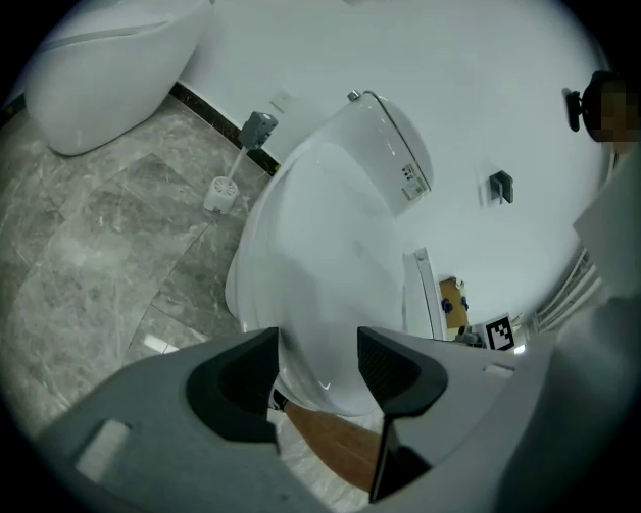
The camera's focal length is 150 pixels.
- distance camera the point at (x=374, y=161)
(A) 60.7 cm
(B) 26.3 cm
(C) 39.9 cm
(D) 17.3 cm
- C
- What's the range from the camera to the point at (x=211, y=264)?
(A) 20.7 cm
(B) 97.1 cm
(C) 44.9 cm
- C
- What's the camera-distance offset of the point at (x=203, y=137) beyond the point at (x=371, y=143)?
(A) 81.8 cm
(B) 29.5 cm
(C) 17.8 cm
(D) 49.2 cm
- C
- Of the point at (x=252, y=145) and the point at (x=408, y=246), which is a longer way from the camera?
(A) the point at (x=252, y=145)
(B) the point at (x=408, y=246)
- B
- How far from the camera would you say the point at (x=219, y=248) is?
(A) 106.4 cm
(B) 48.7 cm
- B
